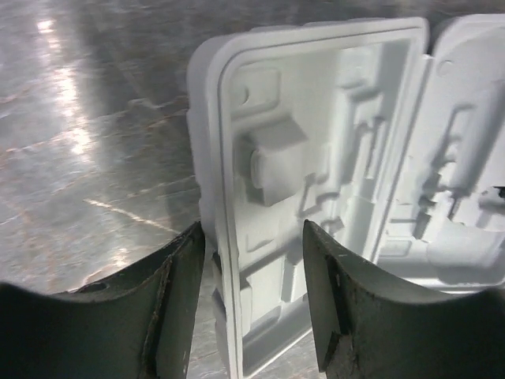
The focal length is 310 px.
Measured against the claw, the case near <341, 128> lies right.
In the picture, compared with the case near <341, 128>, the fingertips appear lower.
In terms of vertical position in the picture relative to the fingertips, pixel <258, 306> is further down.
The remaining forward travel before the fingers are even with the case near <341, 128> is 0.048 meters.
